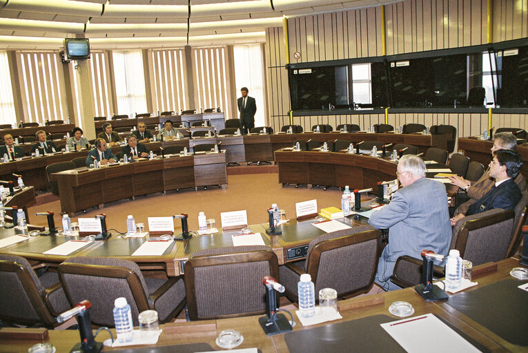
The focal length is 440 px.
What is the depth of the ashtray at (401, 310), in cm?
205.7
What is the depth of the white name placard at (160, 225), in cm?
372.5
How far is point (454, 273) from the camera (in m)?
2.240
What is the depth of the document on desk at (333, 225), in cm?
361.3
